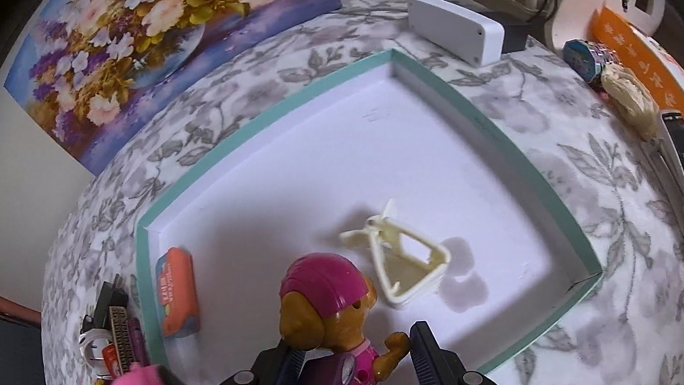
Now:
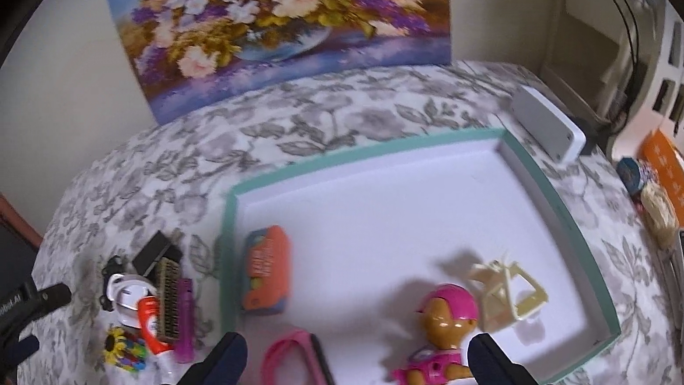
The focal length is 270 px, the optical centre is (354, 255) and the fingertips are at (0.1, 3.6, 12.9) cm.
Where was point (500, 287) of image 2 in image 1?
[396, 249]
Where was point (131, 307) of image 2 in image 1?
[101, 358]
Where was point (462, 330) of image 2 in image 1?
[351, 320]
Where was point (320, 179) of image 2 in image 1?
[211, 181]
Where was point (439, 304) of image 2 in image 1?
[293, 300]
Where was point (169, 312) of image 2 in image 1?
[124, 354]
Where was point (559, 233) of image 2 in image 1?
[488, 151]
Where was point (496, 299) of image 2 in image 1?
[404, 261]
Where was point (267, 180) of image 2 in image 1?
[165, 201]
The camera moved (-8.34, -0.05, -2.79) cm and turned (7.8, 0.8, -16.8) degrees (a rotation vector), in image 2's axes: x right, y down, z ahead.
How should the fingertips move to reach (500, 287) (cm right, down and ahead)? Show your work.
Match in image 1: (396, 249)
Lens distortion: too large to triangulate
Depth ≈ 15.3 cm
Right of the camera ≈ 9.3 cm
Down from the camera ≈ 2.0 cm
Offset = (right, down, depth) − fingertips = (9.3, 2.0, 15.3) − (0.1, 3.6, 12.9) = (9.2, -1.6, 2.4) cm
Between the fingers? no
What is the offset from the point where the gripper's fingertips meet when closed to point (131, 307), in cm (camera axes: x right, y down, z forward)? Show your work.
Match in image 1: (101, 358)
Lens distortion: too large to triangulate
Depth ≈ 18.2 cm
Right of the camera ≈ -20.5 cm
Down from the camera ≈ 4.8 cm
Offset = (right, down, depth) − fingertips = (-20.5, 4.8, 18.2) − (0.1, 3.6, 12.9) = (-20.6, 1.2, 5.3) cm
Between the fingers? no
